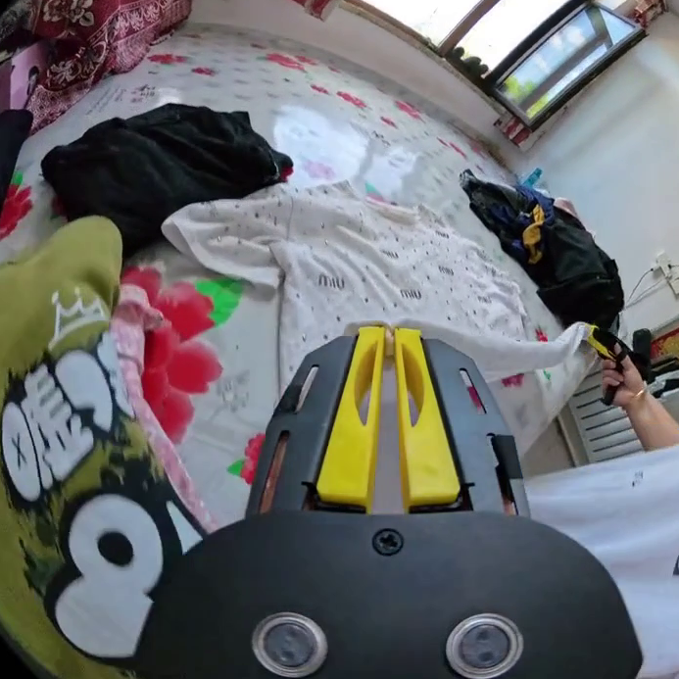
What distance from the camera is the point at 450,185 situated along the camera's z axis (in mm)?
1027

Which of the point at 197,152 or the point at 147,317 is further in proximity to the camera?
the point at 197,152

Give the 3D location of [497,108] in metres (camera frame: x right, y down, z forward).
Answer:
(1.339, -2.151, 1.686)

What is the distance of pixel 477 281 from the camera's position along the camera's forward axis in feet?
2.400

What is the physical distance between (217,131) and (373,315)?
498mm

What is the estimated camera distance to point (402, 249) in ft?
2.108

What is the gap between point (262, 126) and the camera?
0.643 meters

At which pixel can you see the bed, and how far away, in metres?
[216,377], 0.352 metres

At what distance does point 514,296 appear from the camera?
31.64 inches

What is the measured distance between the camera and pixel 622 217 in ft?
4.424

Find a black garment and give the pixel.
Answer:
(155, 154)

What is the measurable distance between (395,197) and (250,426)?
73.6 cm

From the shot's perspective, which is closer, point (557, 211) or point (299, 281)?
point (299, 281)

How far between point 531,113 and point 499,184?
1.676 meters

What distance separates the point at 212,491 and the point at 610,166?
10.302 ft

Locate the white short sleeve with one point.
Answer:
(382, 282)

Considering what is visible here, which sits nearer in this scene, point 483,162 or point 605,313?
point 605,313

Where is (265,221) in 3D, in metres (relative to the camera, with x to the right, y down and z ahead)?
(-0.140, -0.207, 0.467)

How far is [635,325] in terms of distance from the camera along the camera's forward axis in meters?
1.424

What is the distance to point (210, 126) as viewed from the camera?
441 millimetres
